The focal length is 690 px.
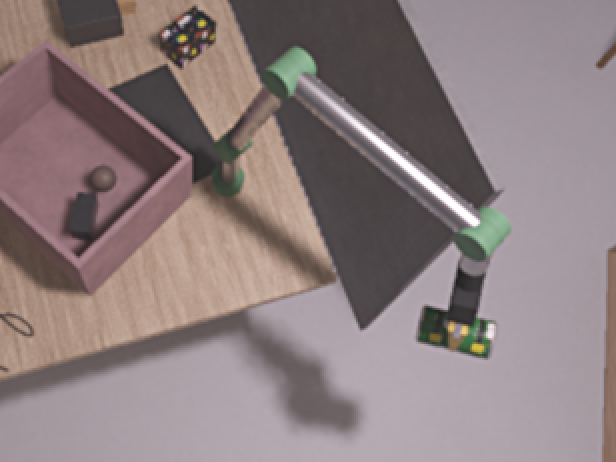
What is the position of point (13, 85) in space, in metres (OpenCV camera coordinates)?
(-0.589, -0.294, 1.317)

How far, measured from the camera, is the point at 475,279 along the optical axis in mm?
1062

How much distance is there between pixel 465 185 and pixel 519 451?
103.2 centimetres

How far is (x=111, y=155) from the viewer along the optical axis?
1.445 meters

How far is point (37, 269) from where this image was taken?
52.20 inches

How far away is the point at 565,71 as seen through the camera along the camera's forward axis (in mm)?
2531

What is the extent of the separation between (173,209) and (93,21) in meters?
0.476

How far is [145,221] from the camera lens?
51.18 inches

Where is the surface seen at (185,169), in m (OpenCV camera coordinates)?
(-0.233, -0.118, 1.296)

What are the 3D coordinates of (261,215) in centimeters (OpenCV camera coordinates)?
(-9.9, -3.4, 145.3)

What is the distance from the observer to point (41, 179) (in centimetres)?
139.7

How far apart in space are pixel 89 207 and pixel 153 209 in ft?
0.495

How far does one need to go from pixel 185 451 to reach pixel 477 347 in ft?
3.203

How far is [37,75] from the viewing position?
1.365 m

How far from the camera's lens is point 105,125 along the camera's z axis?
143.3cm

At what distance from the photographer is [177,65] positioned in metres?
1.552
